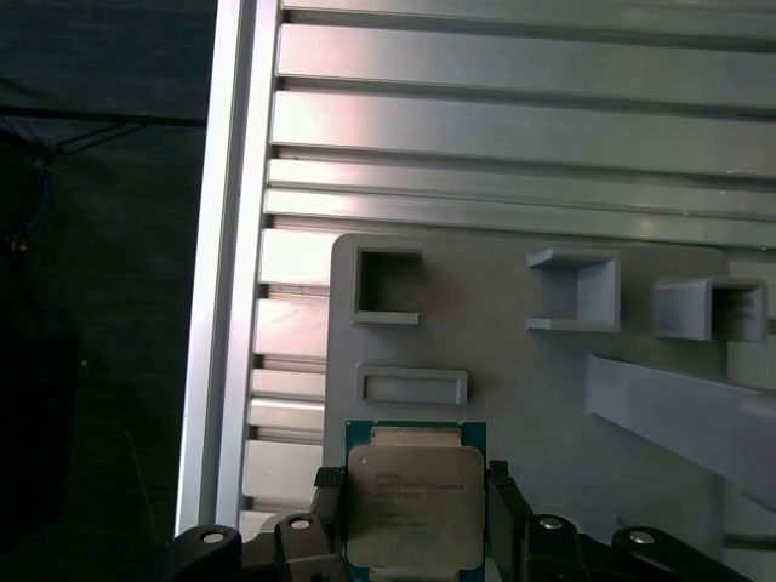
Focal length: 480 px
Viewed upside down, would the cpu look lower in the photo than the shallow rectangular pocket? no
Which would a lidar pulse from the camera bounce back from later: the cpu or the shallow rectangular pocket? the shallow rectangular pocket
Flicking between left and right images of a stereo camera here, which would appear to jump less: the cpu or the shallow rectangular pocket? the shallow rectangular pocket
